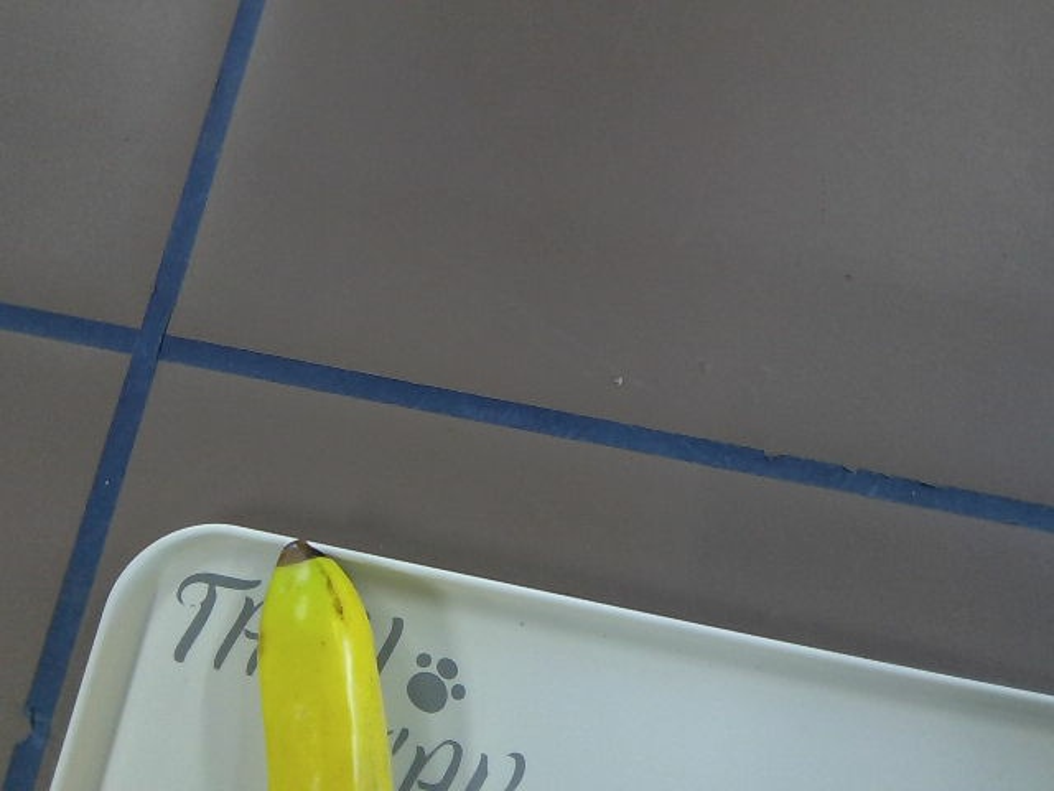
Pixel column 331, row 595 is 3.5cm above the work surface.
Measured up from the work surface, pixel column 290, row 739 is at 3.8cm.
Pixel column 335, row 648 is 4.0cm above the work surface.
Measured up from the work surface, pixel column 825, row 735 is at 0.0cm.
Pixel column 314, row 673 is 3.9cm above the work surface.
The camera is 28.3cm above the work surface.
